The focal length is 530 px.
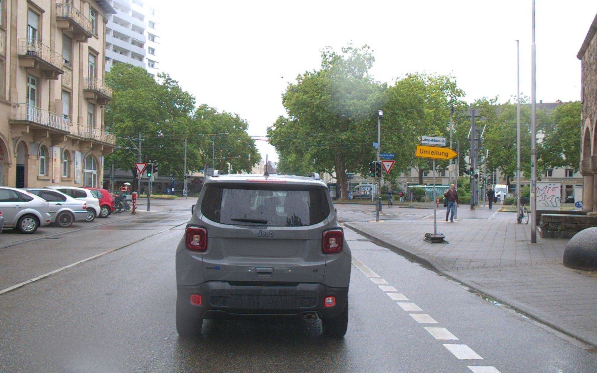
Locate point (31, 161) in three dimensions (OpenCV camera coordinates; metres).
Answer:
(-15.59, -1.38, 31.32)

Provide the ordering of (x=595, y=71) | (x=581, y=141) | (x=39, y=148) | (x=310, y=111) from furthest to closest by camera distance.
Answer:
(x=310, y=111) > (x=39, y=148) > (x=581, y=141) > (x=595, y=71)

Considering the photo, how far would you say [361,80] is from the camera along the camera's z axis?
77.3 metres

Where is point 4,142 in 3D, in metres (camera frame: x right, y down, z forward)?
(-15.47, -2.22, 28.22)

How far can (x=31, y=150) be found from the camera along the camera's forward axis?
31.2 m

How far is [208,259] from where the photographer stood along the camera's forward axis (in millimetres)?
4882

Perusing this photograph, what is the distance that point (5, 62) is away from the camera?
28.2 m

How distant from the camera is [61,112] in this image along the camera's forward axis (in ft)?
114

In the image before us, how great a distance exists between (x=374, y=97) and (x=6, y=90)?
158 feet

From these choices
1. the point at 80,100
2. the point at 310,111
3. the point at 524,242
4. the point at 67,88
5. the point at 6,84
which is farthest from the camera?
the point at 310,111

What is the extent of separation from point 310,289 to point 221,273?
2.73 ft

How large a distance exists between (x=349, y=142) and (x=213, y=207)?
69050 mm

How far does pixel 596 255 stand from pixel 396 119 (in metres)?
60.2

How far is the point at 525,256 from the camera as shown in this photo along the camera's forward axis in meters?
11.7

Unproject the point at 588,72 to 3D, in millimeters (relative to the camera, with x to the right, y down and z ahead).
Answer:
(10740, -4014, 19733)

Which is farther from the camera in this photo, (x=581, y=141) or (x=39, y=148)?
(x=39, y=148)

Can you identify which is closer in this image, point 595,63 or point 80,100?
point 595,63

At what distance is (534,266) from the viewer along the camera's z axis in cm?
1054

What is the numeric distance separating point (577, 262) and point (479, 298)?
3488mm

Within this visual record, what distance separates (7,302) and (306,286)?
193 inches

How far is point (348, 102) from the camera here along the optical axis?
6888 cm

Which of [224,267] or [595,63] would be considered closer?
[224,267]

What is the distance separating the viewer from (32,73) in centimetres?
3154
